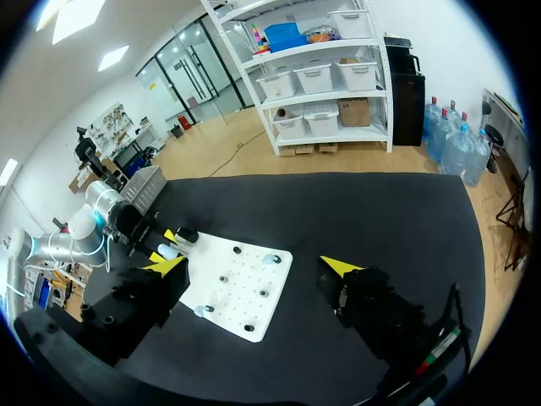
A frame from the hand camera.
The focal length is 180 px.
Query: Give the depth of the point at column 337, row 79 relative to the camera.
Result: That's 46.5in.
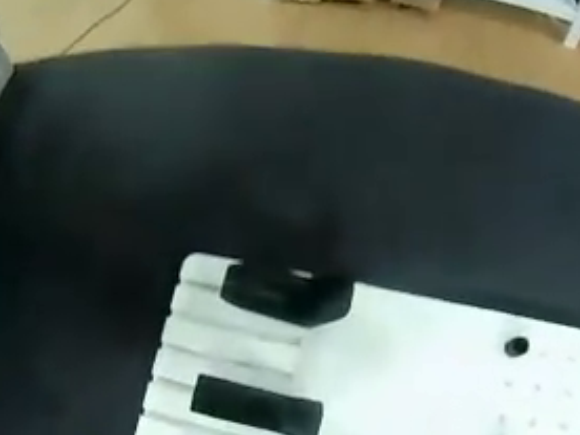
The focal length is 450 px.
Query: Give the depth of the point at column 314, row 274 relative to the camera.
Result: That's 10.1in.
